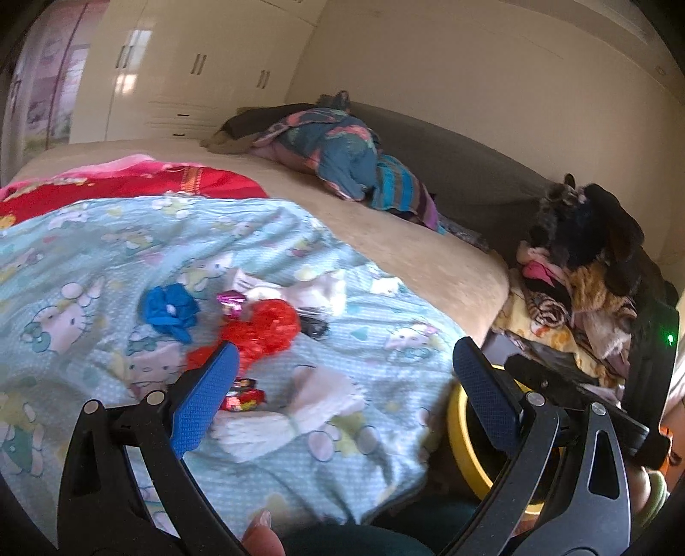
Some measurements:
distance camera to pixel (325, 205) (cm)	96.9
more remote of pixel (155, 151) and pixel (284, 54)	pixel (284, 54)
distance pixel (155, 151) to pixel (398, 240) (cm)	126.4
camera distance difference pixel (193, 128) vs pixel (398, 240) (cm)	120.1
measured depth of pixel (354, 186) (cm)	109.7
pixel (517, 176) distance to camera (cm)	131.5
